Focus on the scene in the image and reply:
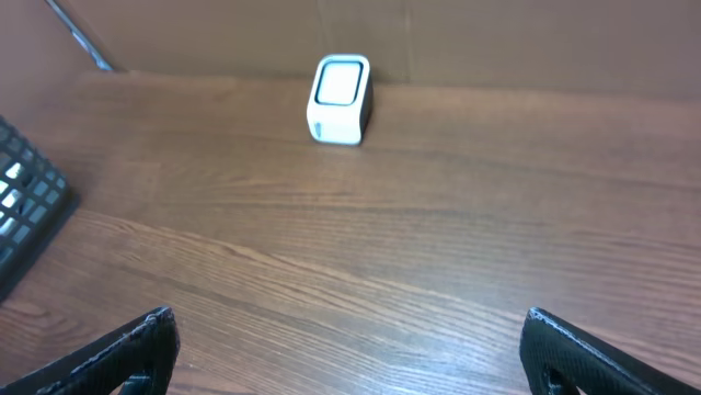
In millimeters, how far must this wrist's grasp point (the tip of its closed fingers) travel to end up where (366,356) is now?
335

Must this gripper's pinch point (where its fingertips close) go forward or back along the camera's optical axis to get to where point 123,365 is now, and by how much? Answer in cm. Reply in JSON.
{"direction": "back", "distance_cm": 2.2}

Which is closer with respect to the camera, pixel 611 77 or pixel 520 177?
pixel 520 177

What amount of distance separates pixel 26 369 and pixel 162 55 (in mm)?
668

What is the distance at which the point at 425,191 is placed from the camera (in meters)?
0.51

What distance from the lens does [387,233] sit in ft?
1.58

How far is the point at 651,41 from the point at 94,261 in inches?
34.35

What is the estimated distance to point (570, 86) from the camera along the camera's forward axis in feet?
1.85

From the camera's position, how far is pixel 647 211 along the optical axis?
0.43 meters

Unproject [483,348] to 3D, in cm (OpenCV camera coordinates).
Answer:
(14.6, 16.3, 37.8)

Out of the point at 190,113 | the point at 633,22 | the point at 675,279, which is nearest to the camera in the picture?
the point at 675,279

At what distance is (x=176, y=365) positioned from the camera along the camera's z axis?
0.43m

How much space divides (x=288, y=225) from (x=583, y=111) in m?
0.48

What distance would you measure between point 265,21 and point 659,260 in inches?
27.34

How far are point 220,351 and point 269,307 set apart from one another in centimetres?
7.7

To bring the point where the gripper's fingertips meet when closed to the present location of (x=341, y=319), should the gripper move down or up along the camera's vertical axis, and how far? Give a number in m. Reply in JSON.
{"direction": "down", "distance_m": 0.113}

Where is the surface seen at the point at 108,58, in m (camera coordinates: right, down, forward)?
(-0.618, -0.356, 0.912)

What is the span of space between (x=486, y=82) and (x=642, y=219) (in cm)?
31.1

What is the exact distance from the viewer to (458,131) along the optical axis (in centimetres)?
56.3

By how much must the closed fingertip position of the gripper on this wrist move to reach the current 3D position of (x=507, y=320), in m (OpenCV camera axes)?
(0.177, 0.102, 0.294)

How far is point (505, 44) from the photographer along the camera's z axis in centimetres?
54.7

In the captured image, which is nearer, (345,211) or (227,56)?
(345,211)

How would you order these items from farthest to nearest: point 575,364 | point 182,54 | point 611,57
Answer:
1. point 182,54
2. point 611,57
3. point 575,364

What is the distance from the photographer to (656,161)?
1.525 ft

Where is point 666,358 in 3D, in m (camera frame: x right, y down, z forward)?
(0.309, 0.157, 0.342)

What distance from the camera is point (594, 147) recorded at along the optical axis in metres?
0.49
